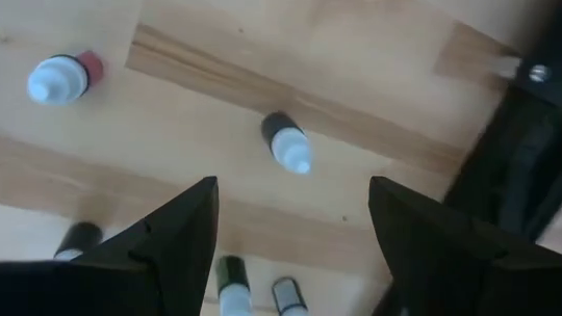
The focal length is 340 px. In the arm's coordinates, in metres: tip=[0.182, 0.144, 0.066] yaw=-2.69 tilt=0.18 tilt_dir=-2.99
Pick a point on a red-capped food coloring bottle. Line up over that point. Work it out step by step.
Red-capped food coloring bottle: at (66, 75)
Spot straight below the gripper: (256, 103)
Error right in the image ~ -0.077 m
Error up in the image ~ 0.029 m
Image right, in the arm's axes = (cos(yaw), sin(yaw)) = (cos(-2.69), sin(-2.69)) = (-0.900, -0.436)
Image up, in the arm's axes = (-sin(yaw), cos(yaw)) = (0.436, -0.900)
Move = error right * image right + error up * image up = -0.077 * (-0.900, -0.436) + 0.029 * (0.436, -0.900) = (0.082, 0.007) m
New position = tip + move = (0.182, 0.144) + (0.082, 0.007) = (0.264, 0.151) m
Distance to move = sqrt(0.082**2 + 0.007**2) = 0.082 m
Lined up before moving (within 0.02 m)? 0.082 >= 0.02, so no
